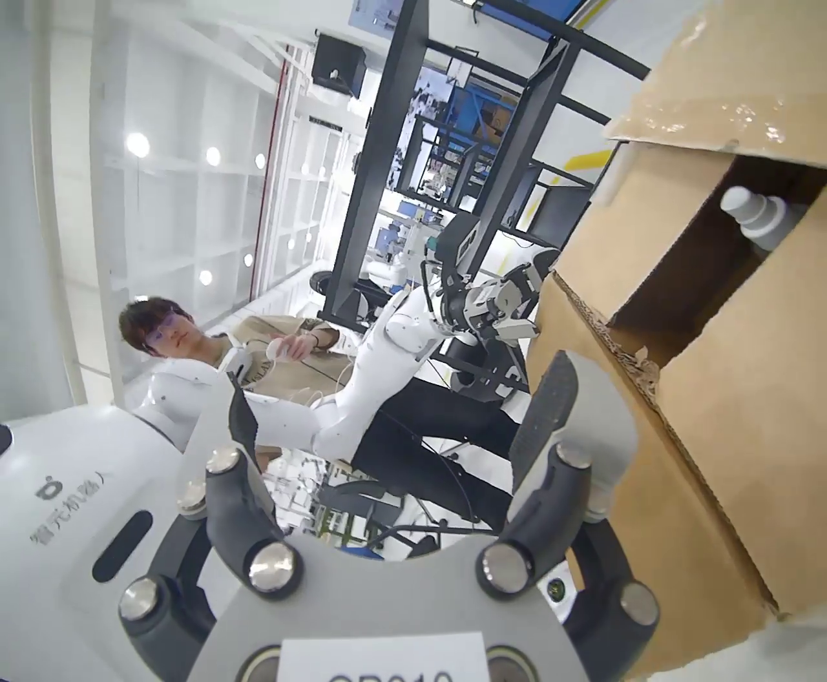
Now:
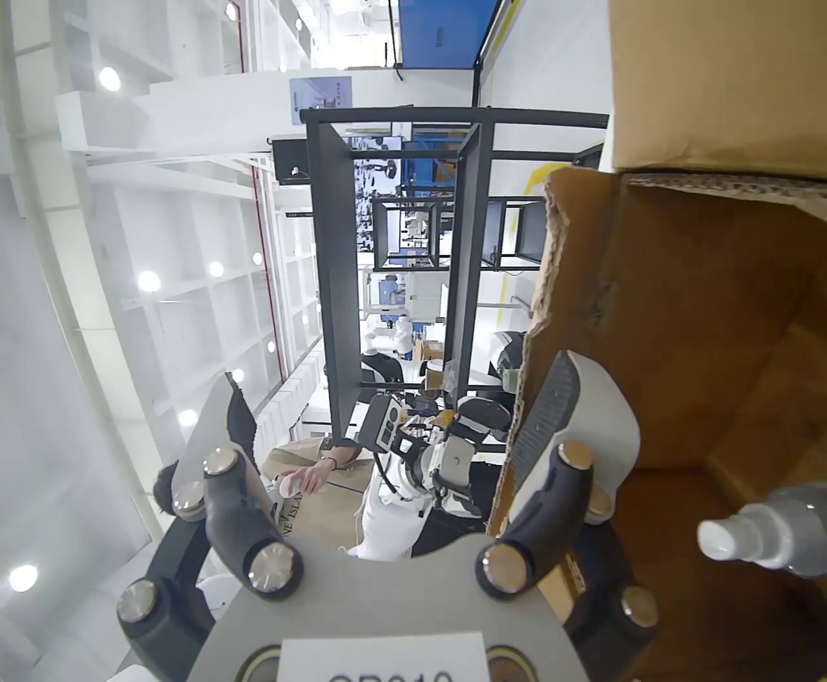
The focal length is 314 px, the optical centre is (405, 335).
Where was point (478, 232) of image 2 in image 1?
[523, 151]
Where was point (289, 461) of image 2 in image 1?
[265, 331]
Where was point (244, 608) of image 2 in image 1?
on the gripper
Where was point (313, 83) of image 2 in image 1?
out of view
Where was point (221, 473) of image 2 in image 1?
on the gripper
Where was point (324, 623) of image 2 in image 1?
on the gripper
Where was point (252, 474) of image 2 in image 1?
on the gripper
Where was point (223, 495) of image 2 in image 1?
on the gripper
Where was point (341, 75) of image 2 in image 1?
out of view
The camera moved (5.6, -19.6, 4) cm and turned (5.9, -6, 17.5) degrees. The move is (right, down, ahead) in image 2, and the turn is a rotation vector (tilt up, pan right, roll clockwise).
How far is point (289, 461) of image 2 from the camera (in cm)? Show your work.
Match in image 1: (265, 331)
Lens distortion: small
Corrected for the turn = (265, 331) rotated by (-5.9, 6, -17.5) degrees = (311, 399)
Disparity in y = 399 - 461 = -62 px
Pixels from centre = 399 - 335 = 64 px
Depth = (focal length * move down - pixels from centre * move ahead) / disparity = (314 * (-19.6) - 64 * 4) / (-62) = (-6154.4 - 256) / (-62) = -6410.4 / (-62) = 103.4 cm
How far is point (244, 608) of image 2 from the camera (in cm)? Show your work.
Match in image 1: it moves with the camera, so can't triangulate
Depth ~ 5.1 cm
